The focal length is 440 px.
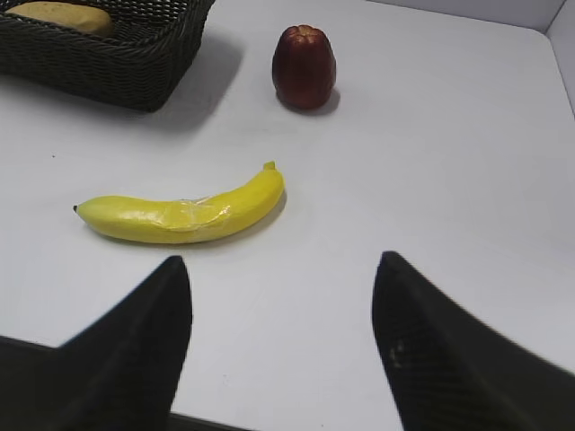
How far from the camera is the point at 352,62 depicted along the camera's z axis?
0.58 m

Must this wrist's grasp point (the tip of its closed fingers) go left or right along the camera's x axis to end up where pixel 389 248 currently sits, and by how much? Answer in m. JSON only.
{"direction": "right", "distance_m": 0.090}

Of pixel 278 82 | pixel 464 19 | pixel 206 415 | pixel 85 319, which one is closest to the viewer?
pixel 206 415

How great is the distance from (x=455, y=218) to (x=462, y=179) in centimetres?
5.4

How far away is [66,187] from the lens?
425 mm

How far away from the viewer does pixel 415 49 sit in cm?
60.9

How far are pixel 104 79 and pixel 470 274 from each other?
39.2 centimetres

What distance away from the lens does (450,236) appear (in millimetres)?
401

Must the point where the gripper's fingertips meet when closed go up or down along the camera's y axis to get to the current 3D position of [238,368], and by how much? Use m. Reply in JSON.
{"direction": "down", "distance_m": 0.100}

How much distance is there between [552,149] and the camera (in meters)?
0.48

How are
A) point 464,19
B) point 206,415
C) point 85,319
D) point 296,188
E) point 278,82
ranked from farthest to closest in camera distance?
point 464,19
point 278,82
point 296,188
point 85,319
point 206,415

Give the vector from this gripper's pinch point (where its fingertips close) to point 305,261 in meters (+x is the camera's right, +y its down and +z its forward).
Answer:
(0.015, 0.029, 0.261)

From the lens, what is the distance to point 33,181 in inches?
16.82

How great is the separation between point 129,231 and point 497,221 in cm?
32.9

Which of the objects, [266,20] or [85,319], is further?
[266,20]

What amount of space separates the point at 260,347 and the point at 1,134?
0.35m

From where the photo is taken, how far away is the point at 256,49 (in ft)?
1.94

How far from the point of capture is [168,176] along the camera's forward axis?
0.44 metres

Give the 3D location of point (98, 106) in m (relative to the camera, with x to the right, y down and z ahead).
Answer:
(-0.213, -0.103, 0.494)

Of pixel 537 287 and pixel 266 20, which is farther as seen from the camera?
pixel 266 20

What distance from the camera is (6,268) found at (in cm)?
37.0

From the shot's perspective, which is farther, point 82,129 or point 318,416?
point 82,129

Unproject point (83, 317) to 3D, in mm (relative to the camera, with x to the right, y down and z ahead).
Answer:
(-161, 93, 348)

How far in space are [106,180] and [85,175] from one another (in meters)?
0.02

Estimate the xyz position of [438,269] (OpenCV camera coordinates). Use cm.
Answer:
(12.8, 6.1, 38.0)

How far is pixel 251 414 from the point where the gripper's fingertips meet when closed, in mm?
228

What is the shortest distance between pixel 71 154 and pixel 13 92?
0.423 ft
